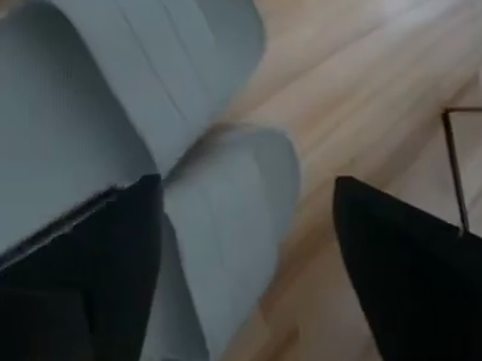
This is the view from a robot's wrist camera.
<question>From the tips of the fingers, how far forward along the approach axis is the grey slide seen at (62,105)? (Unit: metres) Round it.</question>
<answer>~0.09 m</answer>
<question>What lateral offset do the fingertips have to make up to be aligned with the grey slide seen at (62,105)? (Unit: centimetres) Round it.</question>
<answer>8 cm left</answer>
